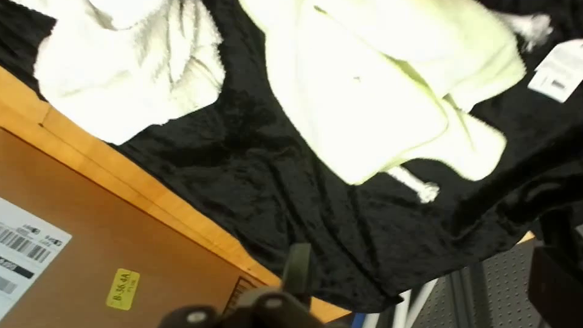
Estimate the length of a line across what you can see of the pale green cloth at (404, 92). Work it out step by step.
Physical size: about 19.2 cm
Edges: (272, 92), (503, 92)
Apparent size = 503 - 272 = 231 px
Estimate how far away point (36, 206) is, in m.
0.51
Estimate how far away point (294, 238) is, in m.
0.55
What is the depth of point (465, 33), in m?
0.28
